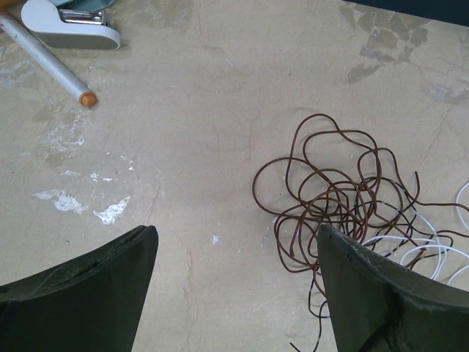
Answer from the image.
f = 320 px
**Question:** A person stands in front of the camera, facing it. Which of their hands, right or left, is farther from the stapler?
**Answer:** Left.

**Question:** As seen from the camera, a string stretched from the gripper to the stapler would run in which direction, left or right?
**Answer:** Left.

